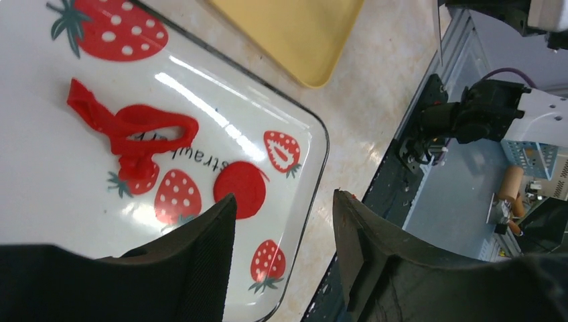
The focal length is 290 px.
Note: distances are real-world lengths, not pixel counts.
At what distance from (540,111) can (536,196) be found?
296.9 cm

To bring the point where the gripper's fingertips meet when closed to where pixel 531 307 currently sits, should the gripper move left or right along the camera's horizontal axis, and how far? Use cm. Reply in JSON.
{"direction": "right", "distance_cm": 3.0}

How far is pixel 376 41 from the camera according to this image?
463 millimetres

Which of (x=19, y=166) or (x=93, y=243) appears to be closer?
(x=19, y=166)

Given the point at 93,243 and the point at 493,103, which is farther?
the point at 493,103

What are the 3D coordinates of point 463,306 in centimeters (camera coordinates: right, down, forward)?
(2.9, 2.5, 4.8)

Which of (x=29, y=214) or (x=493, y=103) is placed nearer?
(x=29, y=214)

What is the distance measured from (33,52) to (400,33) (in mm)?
499

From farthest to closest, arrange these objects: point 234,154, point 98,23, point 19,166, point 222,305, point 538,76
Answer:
point 538,76
point 234,154
point 98,23
point 19,166
point 222,305

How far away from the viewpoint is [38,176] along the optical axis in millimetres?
223

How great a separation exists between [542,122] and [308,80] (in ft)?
1.07

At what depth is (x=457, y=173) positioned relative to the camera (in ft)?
2.10

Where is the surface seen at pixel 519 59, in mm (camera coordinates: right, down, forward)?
(538, -237, 667)

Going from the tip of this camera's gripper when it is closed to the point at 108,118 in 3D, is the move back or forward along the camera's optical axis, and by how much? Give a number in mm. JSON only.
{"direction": "forward", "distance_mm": 79}

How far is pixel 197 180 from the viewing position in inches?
11.73

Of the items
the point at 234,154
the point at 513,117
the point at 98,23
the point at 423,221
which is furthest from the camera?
the point at 423,221

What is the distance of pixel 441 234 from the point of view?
1.995ft

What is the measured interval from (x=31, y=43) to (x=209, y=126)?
0.15m

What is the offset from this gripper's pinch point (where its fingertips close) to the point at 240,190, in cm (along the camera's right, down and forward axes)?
(-5.4, 1.3, 17.4)

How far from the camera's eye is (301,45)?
370 mm

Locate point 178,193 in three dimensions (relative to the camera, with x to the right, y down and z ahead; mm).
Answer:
(-110, 32, 287)

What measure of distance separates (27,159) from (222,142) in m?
0.16

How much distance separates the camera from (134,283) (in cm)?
4.7

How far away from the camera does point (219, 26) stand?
12.08 inches

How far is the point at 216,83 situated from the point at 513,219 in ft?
3.01

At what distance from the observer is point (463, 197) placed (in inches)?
26.17

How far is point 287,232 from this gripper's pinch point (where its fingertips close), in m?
0.23
